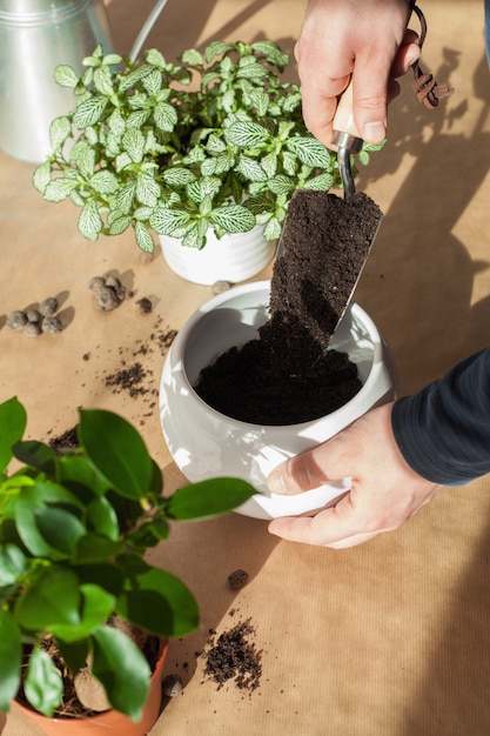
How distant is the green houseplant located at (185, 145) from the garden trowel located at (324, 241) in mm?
258mm
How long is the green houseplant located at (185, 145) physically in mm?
321mm
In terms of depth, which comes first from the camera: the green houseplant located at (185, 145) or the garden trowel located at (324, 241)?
the garden trowel
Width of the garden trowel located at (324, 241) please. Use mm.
76mm
